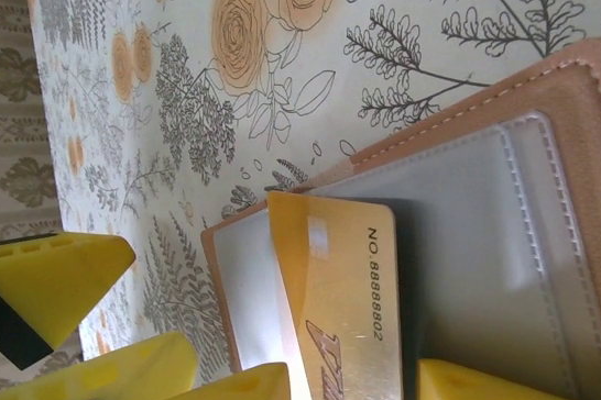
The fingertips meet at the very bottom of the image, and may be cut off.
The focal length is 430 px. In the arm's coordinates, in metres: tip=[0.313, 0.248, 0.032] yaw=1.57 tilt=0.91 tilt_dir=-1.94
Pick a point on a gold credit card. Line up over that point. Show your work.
Gold credit card: pixel (339, 307)
Spot straight below the gripper: (372, 372)
Gap right in the image: about -0.010 m
Gap up in the image: about 0.013 m
Image right, in the arm's axes = (cos(yaw), sin(yaw)) = (cos(1.57), sin(1.57)) = (0.001, 1.000)
Image up, in the arm's axes = (-sin(yaw), cos(yaw)) = (-1.000, 0.001)
Move = gap right * image right + gap up * image up = -0.010 * (0.001, 1.000) + 0.013 * (-1.000, 0.001) = (-0.013, -0.010) m
New position = tip + move = (0.313, 0.248) + (-0.013, -0.010) = (0.300, 0.238) m
Distance to move = sqrt((-0.013)^2 + (-0.010)^2) = 0.016 m
Already lined up (within 0.02 m)? 0.016 < 0.02, so yes
